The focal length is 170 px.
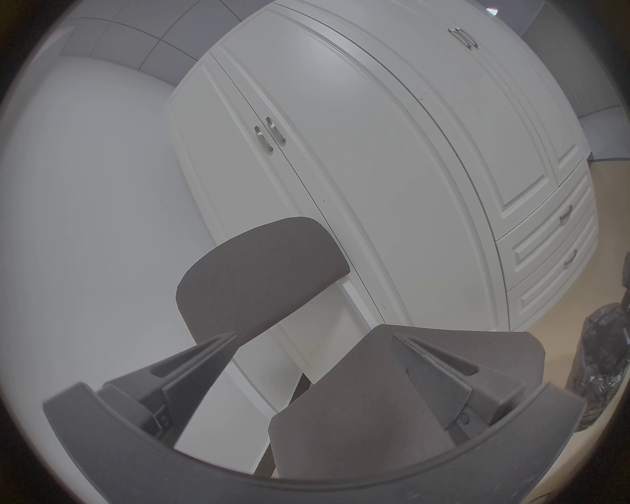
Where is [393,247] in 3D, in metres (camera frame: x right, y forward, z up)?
(0.209, 0.423, 0.015)

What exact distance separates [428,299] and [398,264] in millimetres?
142

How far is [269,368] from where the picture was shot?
726mm

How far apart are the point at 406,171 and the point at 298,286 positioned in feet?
1.265

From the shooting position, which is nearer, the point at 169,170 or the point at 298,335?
the point at 298,335

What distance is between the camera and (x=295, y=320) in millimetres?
562

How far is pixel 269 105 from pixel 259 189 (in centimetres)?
28.0

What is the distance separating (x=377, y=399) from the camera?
8.19 inches

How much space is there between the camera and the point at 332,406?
0.237 m

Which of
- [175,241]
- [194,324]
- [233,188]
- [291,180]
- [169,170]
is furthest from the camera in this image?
[169,170]

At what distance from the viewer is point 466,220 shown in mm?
349

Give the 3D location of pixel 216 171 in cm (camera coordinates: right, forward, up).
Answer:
(-34.9, 52.5, 29.2)

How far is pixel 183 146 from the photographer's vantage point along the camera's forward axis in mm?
549

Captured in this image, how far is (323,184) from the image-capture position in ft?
1.439

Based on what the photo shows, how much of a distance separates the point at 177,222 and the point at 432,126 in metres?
1.057

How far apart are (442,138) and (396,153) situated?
0.462 ft

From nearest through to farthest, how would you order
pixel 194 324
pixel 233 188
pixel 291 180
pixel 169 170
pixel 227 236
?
pixel 194 324 < pixel 291 180 < pixel 233 188 < pixel 227 236 < pixel 169 170

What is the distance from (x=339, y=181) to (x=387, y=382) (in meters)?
0.455

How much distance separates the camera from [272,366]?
0.748 meters

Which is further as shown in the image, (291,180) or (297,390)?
(297,390)

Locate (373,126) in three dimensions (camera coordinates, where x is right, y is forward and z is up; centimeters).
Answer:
(15.5, 36.5, 32.9)

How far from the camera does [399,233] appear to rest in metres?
0.411
